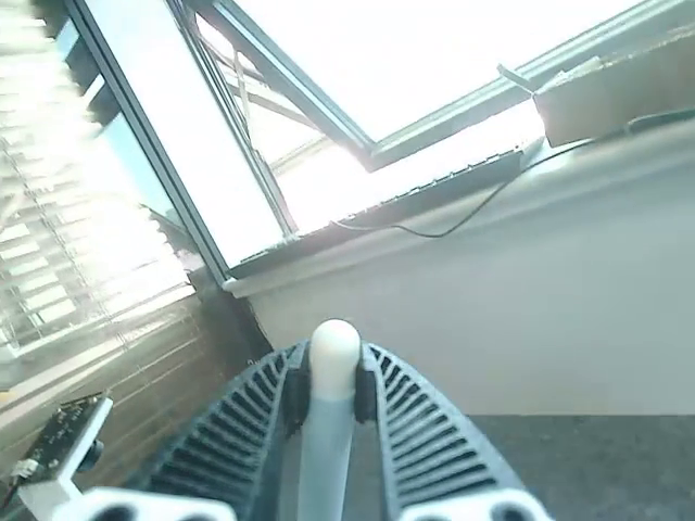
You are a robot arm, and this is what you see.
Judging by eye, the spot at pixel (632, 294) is 44.6 cm from the camera.
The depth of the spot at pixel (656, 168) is 37.1 cm.
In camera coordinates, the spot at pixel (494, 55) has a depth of 78.8 cm.
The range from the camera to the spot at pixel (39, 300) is 66.3 cm.
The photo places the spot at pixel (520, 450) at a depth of 52.2 cm.
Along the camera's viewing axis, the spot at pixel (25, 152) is 70.4 cm out.
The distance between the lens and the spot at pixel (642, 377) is 47.6 cm.
